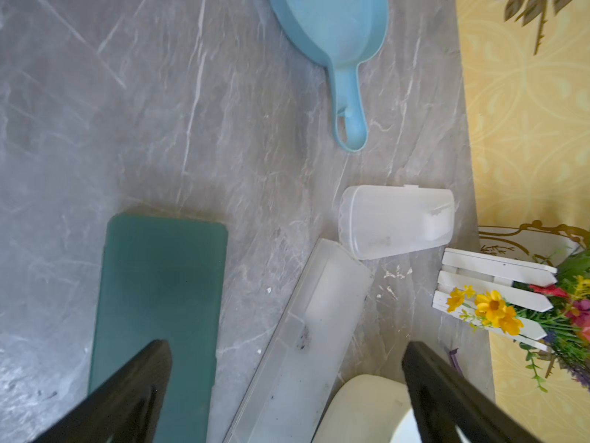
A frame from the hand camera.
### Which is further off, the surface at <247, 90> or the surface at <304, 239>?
the surface at <304, 239>

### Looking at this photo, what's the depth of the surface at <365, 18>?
25.7cm

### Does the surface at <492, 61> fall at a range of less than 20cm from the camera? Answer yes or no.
no

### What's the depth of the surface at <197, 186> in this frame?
17.8cm

